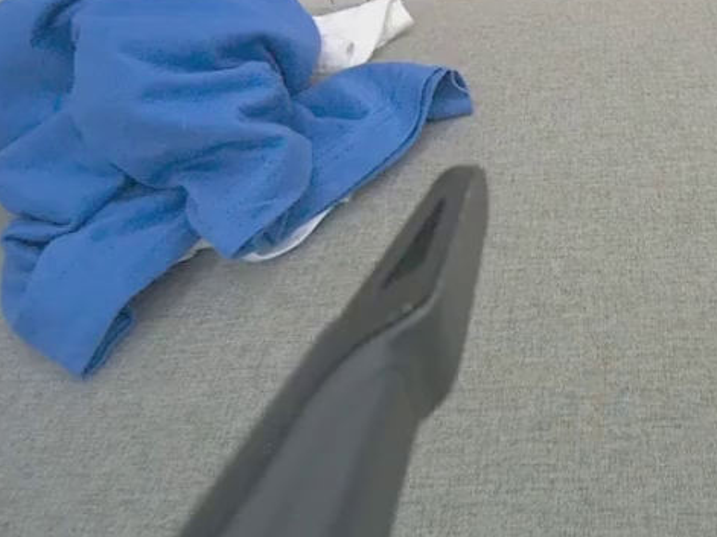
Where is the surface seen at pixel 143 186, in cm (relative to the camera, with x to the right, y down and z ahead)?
(-7.5, -3.1, 30.4)

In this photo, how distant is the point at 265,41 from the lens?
305mm

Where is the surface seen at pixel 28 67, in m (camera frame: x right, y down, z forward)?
(-0.117, -0.075, 0.310)

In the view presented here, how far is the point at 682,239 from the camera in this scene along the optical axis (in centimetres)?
24.8

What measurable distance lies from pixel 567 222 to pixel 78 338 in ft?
0.54

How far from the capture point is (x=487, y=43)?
0.37 metres

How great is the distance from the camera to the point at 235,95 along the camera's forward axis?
0.28 metres

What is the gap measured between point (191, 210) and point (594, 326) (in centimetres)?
14.4

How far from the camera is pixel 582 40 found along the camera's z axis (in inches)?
13.81

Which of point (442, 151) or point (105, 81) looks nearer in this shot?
point (105, 81)

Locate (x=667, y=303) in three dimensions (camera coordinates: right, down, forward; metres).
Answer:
(0.098, 0.014, 0.233)

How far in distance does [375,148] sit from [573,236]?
0.09 metres

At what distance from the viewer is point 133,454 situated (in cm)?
26.9

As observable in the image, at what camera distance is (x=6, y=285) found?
32.4 centimetres

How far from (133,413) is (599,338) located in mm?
151

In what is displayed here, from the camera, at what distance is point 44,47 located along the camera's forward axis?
30.4 centimetres

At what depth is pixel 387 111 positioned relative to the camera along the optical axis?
307mm

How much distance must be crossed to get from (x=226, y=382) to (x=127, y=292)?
1.72 inches
